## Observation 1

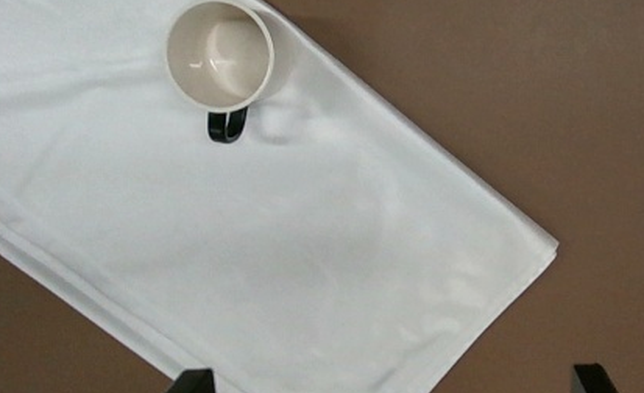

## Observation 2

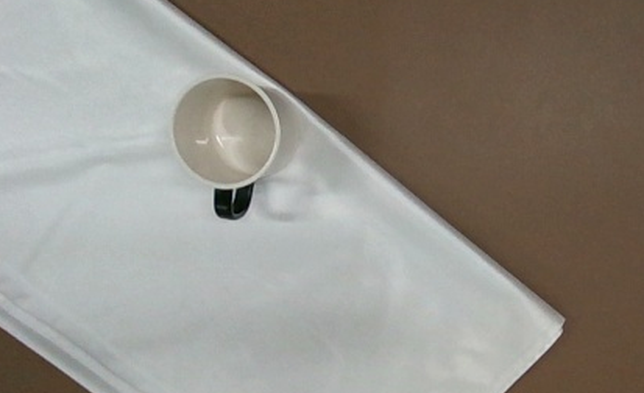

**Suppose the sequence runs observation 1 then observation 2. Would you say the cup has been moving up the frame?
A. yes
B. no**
B. no

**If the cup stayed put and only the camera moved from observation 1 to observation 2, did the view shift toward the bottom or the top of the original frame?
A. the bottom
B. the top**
B. the top

